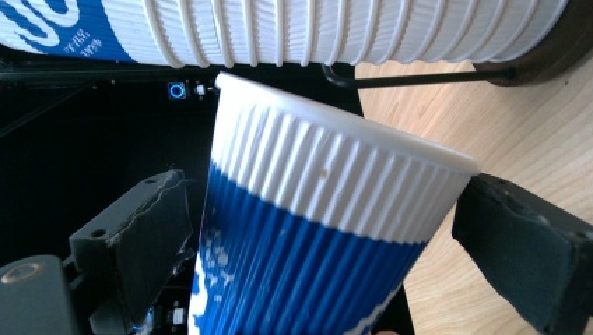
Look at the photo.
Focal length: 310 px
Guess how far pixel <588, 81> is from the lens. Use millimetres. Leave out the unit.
157
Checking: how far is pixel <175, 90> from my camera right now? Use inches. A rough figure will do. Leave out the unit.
52
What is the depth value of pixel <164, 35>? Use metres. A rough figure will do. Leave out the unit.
0.15
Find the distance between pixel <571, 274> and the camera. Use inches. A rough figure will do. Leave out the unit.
3
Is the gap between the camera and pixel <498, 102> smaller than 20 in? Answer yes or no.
yes
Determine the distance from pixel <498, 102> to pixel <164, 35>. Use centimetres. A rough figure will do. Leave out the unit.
22
